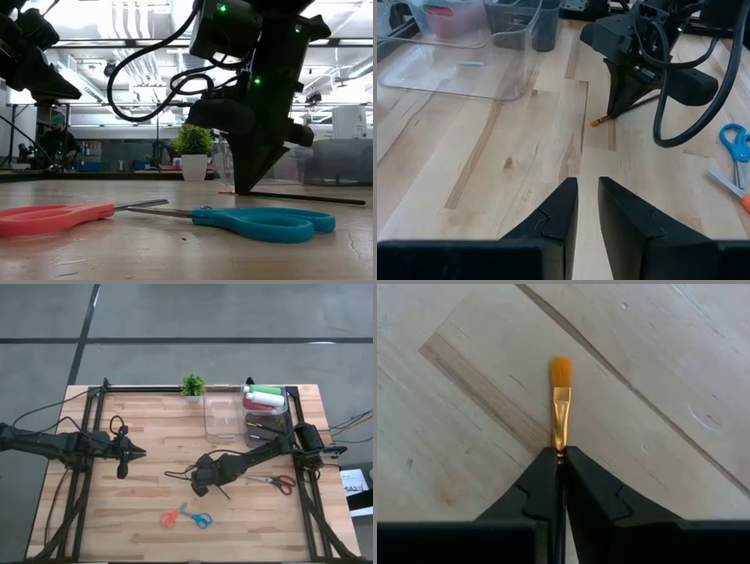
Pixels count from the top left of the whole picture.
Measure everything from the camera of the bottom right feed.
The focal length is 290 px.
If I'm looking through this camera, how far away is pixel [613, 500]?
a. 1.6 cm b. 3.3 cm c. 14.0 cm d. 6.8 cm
d
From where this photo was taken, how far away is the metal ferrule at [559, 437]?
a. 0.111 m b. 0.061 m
a
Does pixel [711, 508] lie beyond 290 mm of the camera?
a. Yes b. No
b
